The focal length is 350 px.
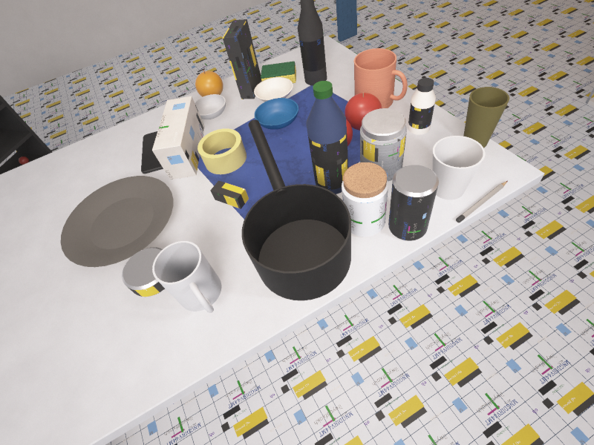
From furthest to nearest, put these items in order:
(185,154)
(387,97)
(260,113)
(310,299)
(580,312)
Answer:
(580,312)
(260,113)
(387,97)
(185,154)
(310,299)

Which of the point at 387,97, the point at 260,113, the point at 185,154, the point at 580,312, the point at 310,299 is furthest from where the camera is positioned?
the point at 580,312

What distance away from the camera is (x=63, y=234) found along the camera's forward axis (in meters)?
0.708

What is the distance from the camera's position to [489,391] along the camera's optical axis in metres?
1.107

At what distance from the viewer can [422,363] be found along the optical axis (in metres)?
1.184

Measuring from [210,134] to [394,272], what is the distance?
0.935 metres

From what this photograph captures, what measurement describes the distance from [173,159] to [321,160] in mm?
330

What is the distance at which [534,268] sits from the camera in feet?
4.350

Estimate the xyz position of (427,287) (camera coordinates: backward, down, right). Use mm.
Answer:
(-1344, 248, 498)

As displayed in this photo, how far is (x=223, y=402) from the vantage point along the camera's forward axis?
3.949 feet

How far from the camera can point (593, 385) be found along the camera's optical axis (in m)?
1.076

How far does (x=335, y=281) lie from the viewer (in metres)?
0.554

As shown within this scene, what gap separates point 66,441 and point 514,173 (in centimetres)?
84.7

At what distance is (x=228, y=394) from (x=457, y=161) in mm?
1054

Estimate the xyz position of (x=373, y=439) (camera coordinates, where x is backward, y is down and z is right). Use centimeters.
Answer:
(-107.6, 66.4, 23.5)

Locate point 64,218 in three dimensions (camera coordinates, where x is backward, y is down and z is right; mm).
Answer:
(-765, -9, -507)

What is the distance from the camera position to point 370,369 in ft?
3.928

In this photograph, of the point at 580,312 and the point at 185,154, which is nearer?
the point at 185,154

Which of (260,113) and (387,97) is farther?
(260,113)

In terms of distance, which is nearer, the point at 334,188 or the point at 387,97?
the point at 334,188

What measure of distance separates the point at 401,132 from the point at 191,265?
0.428 meters

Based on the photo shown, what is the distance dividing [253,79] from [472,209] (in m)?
0.630

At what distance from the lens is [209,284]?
55.5 cm
